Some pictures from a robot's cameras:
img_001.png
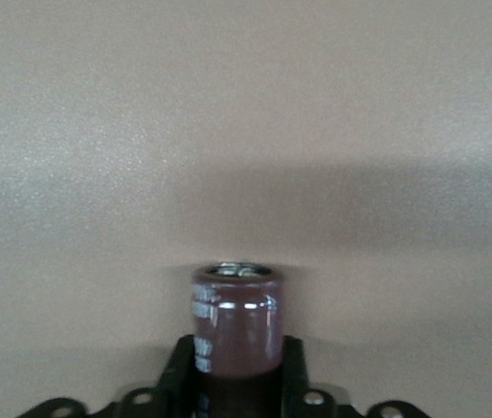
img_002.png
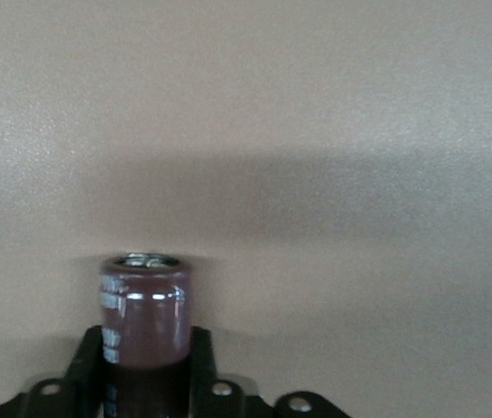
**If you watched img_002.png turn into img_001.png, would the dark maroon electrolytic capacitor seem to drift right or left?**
right

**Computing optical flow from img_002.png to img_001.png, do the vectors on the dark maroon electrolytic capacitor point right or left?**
right

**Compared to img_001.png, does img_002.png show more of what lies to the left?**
no

